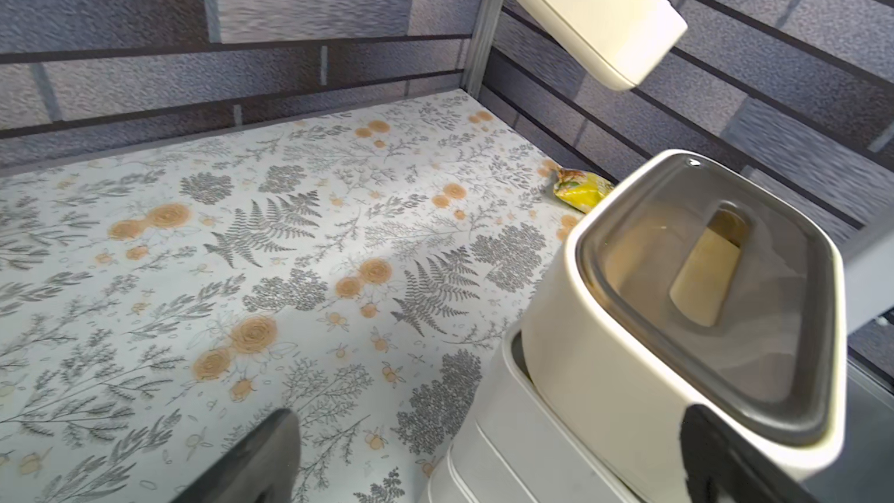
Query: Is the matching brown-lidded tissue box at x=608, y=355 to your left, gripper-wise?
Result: no
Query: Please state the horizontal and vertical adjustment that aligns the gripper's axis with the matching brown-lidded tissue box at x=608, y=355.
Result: 1.8 inches to the right, 1.0 inches down
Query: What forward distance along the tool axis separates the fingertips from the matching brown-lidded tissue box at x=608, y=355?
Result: about 1.7 inches
